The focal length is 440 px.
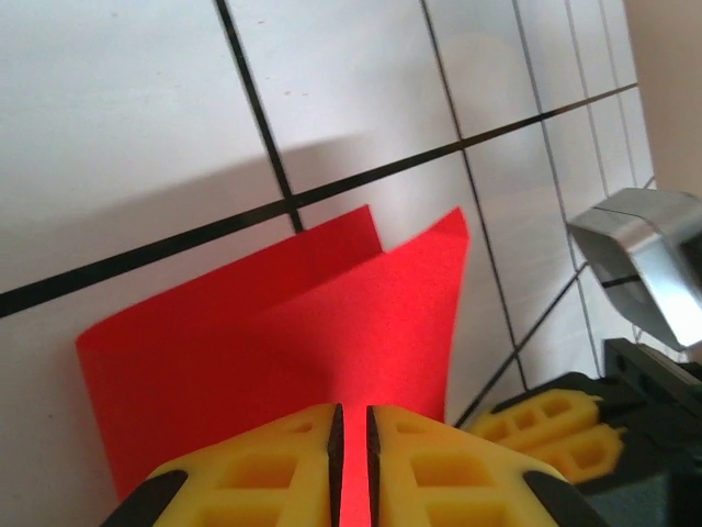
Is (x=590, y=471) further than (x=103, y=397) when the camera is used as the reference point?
Yes

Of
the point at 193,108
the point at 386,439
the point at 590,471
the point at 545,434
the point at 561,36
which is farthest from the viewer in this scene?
the point at 561,36

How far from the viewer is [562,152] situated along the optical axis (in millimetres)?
273

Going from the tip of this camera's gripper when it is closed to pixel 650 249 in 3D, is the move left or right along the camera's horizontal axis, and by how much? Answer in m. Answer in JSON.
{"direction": "right", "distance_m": 0.082}

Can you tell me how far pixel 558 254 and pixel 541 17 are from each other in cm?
14.9

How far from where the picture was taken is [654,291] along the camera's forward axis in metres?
0.123

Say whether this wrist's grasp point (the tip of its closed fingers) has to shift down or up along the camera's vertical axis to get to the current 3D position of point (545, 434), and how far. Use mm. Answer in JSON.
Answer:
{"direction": "down", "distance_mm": 23}

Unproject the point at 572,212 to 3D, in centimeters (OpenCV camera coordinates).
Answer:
(14.3, -3.4, 27.6)

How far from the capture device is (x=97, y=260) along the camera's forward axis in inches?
3.34

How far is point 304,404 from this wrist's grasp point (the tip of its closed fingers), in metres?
0.023

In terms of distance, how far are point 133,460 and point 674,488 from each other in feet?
0.437

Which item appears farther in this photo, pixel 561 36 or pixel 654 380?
pixel 561 36

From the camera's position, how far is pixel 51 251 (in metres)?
0.080

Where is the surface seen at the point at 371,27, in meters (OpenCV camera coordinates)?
(0.008, -0.083, 0.150)

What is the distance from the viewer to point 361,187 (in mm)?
140

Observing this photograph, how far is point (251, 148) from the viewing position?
112 mm

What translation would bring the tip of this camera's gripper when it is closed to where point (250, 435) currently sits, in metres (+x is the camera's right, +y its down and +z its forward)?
(-0.019, -0.005, -0.018)

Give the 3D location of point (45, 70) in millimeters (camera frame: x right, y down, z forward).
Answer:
(-58, -37, 81)

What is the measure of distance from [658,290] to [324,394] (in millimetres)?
99

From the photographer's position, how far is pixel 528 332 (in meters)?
0.217

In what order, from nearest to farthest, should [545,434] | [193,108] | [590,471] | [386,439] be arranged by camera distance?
1. [386,439]
2. [193,108]
3. [590,471]
4. [545,434]

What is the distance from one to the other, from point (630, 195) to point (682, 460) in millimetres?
79

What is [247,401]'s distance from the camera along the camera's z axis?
100 mm

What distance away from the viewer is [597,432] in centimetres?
13.5

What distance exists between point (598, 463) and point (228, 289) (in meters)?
0.119

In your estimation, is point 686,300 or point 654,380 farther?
point 654,380

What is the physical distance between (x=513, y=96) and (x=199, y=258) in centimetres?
19.8
